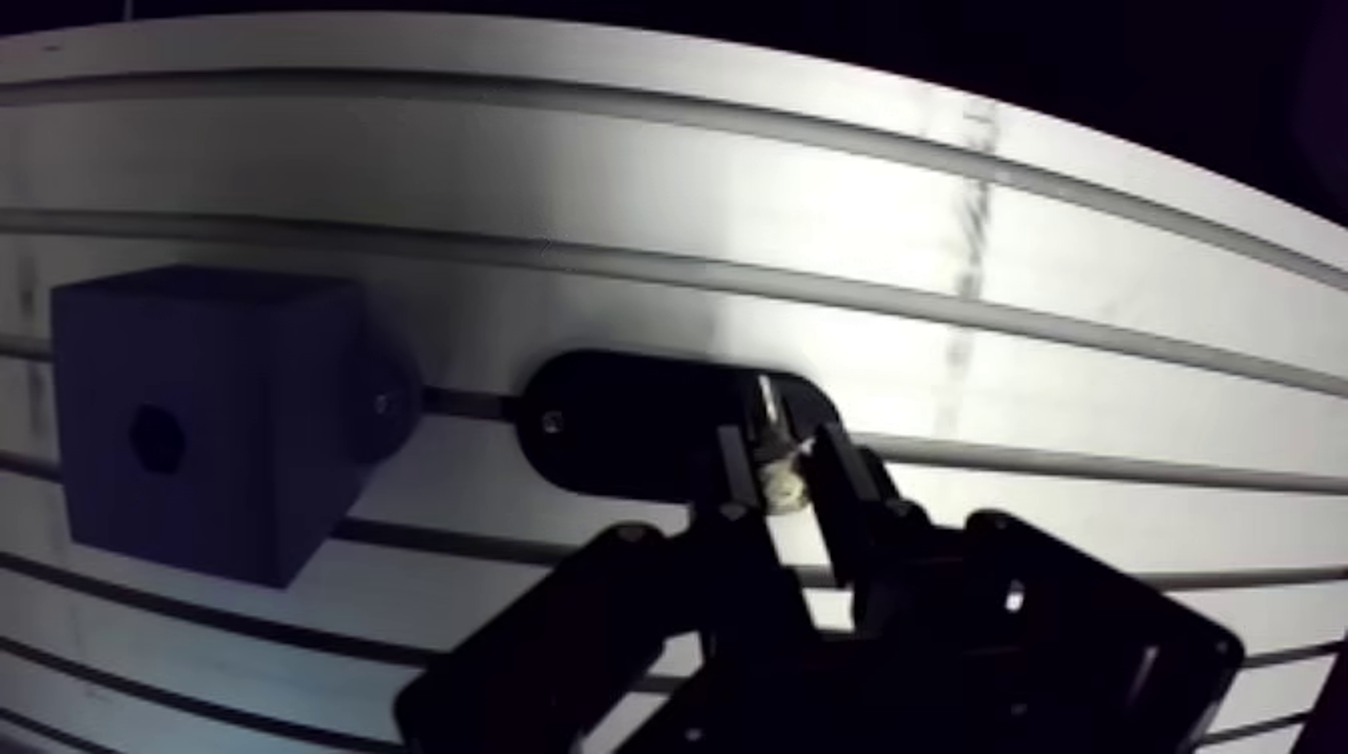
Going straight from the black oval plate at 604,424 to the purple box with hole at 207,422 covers twelve centimetres.
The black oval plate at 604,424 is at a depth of twenty-four centimetres.
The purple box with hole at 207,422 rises seven centimetres from the table.
